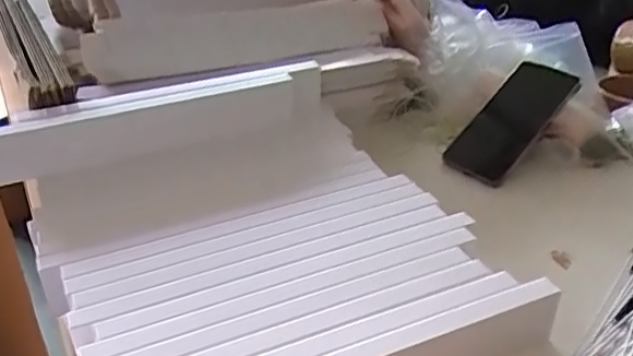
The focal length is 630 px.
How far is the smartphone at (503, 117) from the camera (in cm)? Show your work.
Edges: (555, 68), (466, 175)
Physical size across the line of sight ≈ 15.2 cm
Apparent size = √((555 − 466)² + (175 − 68)²) = 139 px
Distance from the camera = focal length × physical size ÷ apparent size = 630 × 15.2 ÷ 139 = 68.9 cm
